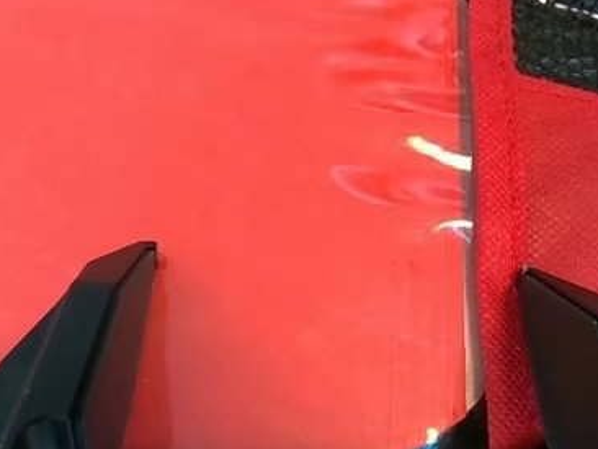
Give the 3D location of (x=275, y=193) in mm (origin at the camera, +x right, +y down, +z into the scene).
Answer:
(-5, -6, 134)

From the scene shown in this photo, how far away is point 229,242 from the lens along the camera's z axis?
129mm

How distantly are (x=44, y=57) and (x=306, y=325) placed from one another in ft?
0.271

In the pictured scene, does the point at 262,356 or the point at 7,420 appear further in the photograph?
the point at 262,356

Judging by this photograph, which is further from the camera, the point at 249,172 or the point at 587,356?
the point at 249,172

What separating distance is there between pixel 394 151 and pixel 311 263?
3.2cm

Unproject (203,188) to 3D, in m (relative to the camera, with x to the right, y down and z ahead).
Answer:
(-0.020, -0.007, 0.133)

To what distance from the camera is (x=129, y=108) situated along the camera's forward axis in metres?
0.139

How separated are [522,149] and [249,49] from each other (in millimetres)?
64

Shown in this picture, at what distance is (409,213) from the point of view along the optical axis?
0.134m

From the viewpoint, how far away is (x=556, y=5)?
0.528 ft

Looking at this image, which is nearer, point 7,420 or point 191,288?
point 7,420

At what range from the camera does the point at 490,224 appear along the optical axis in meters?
0.131

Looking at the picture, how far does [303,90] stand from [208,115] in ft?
0.072

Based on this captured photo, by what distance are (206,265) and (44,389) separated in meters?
0.052

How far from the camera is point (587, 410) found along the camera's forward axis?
0.096 m

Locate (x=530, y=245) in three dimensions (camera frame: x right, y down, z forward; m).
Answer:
(0.046, 0.004, 0.129)

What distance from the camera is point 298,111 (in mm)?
142

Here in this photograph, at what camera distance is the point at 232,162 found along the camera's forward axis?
136 millimetres

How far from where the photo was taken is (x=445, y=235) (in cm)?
13.3
